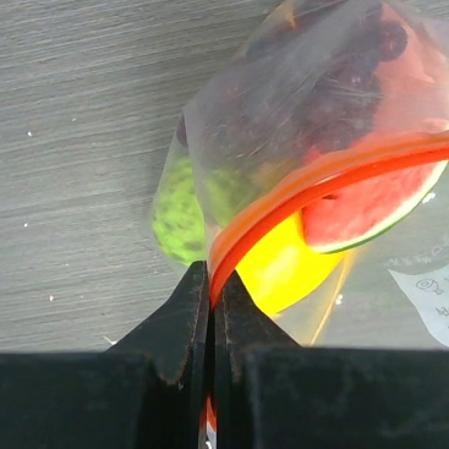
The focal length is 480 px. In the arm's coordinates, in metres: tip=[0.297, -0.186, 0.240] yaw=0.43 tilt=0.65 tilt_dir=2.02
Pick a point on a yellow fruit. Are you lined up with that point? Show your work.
Yellow fruit: pixel (280, 270)
Where the gripper would land, going straight down: (217, 173)
Offset right in the picture ≈ 0.038 m
Offset up in the picture ≈ -0.039 m
Picture right, in the arm's axes = (cos(yaw), sin(yaw)) = (cos(0.43), sin(0.43)) = (0.909, 0.417)
Picture up, in the arm's axes = (-sin(yaw), cos(yaw)) = (-0.417, 0.909)
Move = offset right × picture right + offset up × picture up = 0.038 × (0.909, 0.417) + (-0.039) × (-0.417, 0.909) = (0.051, -0.020) m
Target = tip + move = (0.297, -0.186) + (0.051, -0.020) = (0.348, -0.206) m
Length of the move = √(0.051² + (-0.020)²) = 0.055 m
Lined up (within 0.02 m)? 0.055 ≥ 0.02, so no
